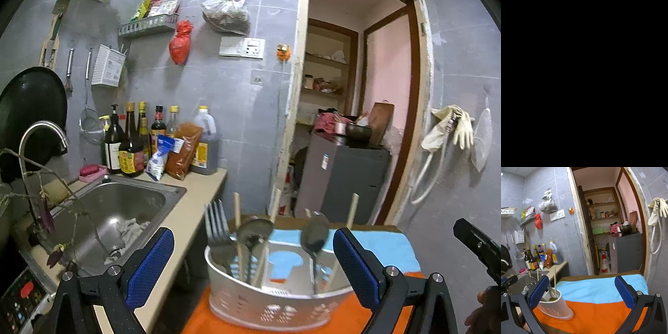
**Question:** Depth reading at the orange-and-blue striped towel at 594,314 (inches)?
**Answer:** 8.6 inches

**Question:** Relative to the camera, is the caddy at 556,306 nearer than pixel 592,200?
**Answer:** yes

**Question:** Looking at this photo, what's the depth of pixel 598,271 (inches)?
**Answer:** 70.9 inches

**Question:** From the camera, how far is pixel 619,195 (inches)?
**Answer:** 56.9 inches

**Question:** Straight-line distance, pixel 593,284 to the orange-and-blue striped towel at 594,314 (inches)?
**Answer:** 6.7 inches

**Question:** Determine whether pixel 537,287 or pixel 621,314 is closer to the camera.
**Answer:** pixel 537,287

